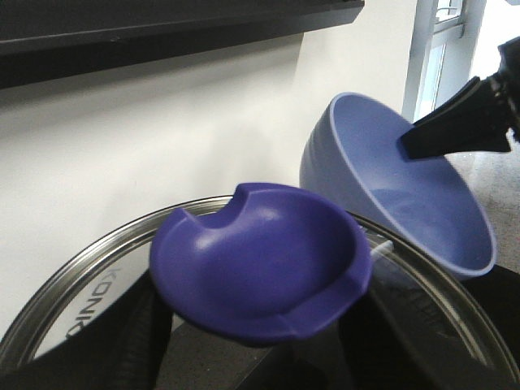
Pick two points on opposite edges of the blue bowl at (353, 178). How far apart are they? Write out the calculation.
Physical size ≈ 15.8 cm
Edge pixels: (314, 129), (493, 234)
Size in the image = √((493 − 314)² + (234 − 129)²) = 208 px
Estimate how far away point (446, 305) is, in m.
0.154
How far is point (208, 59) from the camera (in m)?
0.377
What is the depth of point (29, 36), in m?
0.197
